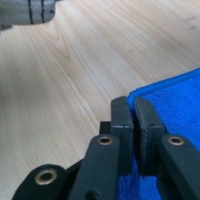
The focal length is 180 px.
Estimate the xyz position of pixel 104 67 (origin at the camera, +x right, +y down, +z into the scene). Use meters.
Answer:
(0.006, -0.036, 0.206)

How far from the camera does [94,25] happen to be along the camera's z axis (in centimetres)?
25.7

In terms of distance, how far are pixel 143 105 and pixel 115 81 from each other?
102mm

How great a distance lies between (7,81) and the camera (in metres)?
0.20

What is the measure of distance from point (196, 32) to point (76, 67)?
16.9 cm

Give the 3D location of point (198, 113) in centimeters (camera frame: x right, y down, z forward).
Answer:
(8.8, 1.2, 15.5)

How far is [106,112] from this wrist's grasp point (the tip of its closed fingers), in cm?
6.1

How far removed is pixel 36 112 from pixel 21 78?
0.174ft

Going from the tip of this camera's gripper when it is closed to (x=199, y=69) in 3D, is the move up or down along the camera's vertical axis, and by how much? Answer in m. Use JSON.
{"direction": "up", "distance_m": 0.039}

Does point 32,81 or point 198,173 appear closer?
point 198,173

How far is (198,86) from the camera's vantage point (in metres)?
0.17

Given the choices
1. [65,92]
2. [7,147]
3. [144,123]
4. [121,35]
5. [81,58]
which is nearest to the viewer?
[144,123]

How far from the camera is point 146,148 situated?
0.07m

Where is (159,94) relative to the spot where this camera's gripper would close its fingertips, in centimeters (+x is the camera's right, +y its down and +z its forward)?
(4.0, -1.2, 6.0)

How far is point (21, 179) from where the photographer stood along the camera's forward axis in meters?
0.14

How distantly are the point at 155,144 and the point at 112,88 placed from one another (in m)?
0.12

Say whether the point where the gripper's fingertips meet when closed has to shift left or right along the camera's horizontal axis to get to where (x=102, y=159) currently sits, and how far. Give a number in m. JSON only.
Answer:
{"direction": "left", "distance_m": 0.017}

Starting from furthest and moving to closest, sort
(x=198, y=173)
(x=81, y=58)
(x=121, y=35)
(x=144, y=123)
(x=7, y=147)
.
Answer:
(x=121, y=35) → (x=81, y=58) → (x=7, y=147) → (x=144, y=123) → (x=198, y=173)

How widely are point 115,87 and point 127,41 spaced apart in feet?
0.26

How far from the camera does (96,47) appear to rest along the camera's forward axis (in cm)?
22.8

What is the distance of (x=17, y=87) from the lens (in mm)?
196

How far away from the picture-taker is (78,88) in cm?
19.1

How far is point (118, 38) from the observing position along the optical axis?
237 millimetres

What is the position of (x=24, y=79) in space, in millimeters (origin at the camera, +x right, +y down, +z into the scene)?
(-81, -22, 203)

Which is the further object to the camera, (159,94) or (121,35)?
(121,35)

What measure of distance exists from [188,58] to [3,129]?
0.21 m

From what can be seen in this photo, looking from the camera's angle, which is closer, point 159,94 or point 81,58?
point 159,94
